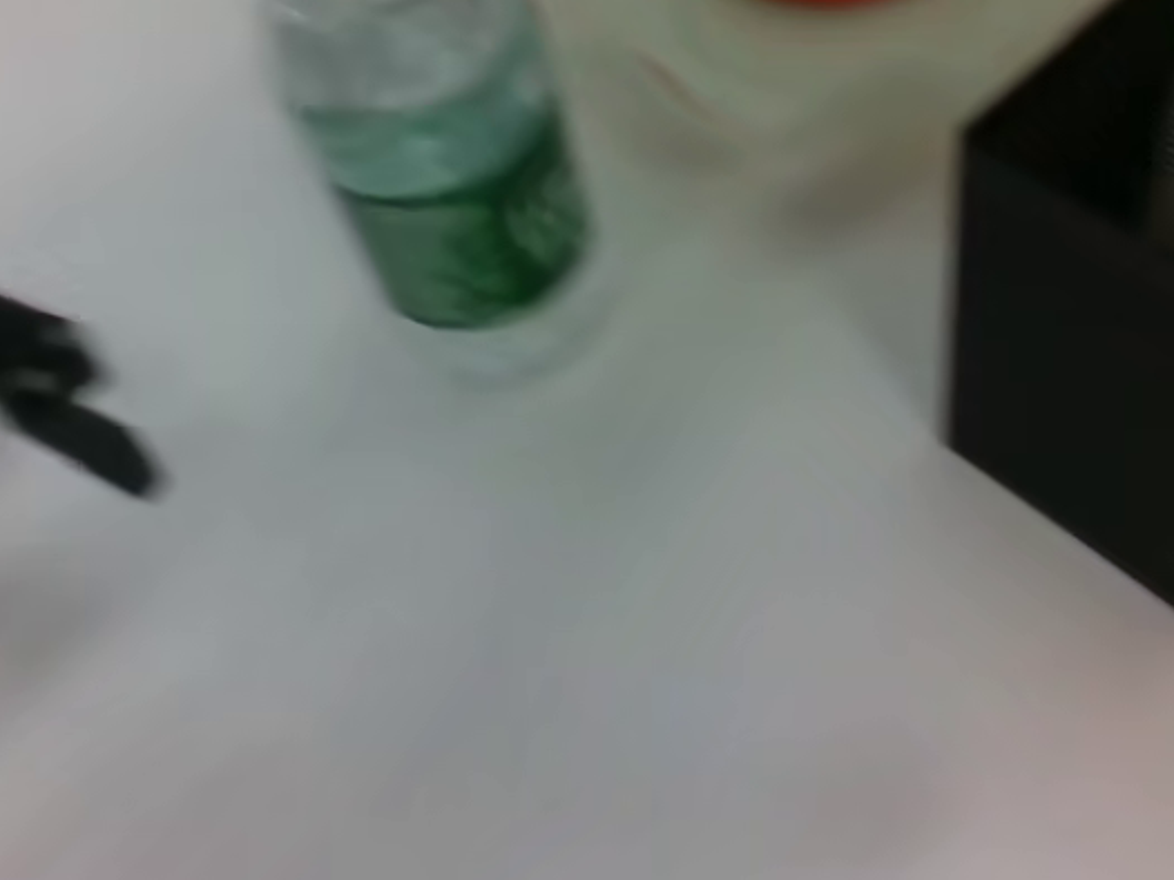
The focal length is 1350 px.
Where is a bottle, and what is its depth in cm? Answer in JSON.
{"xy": [411, 65], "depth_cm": 27.6}
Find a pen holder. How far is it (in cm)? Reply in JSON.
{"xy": [1085, 394], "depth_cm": 25.6}
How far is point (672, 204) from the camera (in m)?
0.379
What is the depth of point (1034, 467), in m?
0.292
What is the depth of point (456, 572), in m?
0.330
